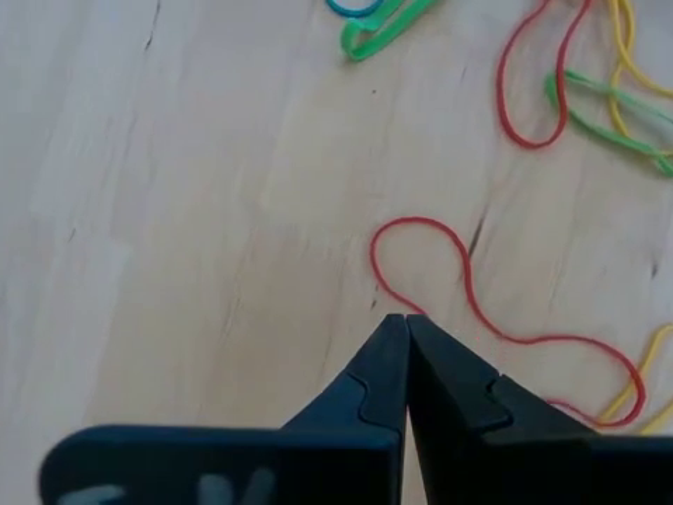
Prompt: Taking depth into account, what's the distance between the spot at pixel (593, 191) and the spot at pixel (425, 118)?
[A] 86 mm
[B] 300 mm
[C] 161 mm
Response: A

Prompt: Taking depth into account, what's the distance between the spot at pixel (530, 162) and the spot at pixel (634, 281)?
[A] 140 mm
[B] 498 mm
[C] 264 mm
[D] 74 mm
Response: D

Prompt: Taking depth into account, what's the distance between the spot at pixel (651, 58) and the spot at pixel (464, 397)?
[A] 231 mm
[B] 361 mm
[C] 147 mm
[D] 565 mm
Response: A

Prompt: Of the spot at pixel (464, 397) and the spot at pixel (425, 118), which one is farther from the camera?
[A] the spot at pixel (425, 118)
[B] the spot at pixel (464, 397)
Response: A

Prompt: 300 mm: is the spot at pixel (651, 58) farther than that from the camera?
[A] No
[B] Yes
Response: A

